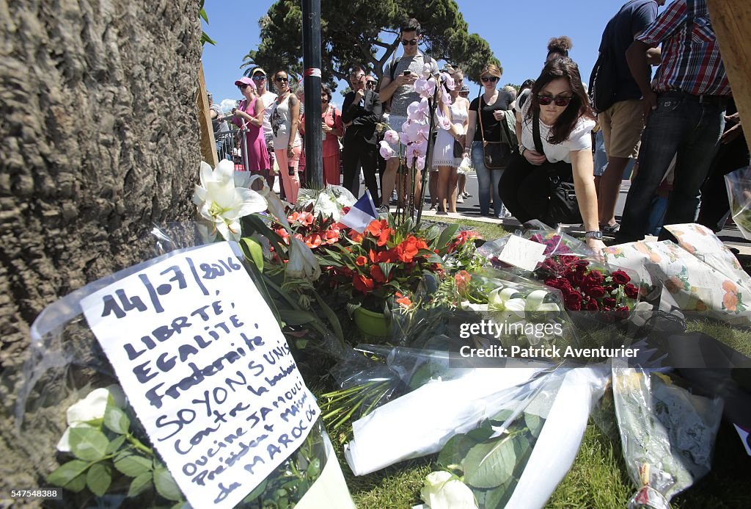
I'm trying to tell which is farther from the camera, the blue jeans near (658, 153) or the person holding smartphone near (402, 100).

The person holding smartphone.

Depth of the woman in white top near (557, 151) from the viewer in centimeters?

352 cm.

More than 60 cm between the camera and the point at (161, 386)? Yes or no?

Yes.

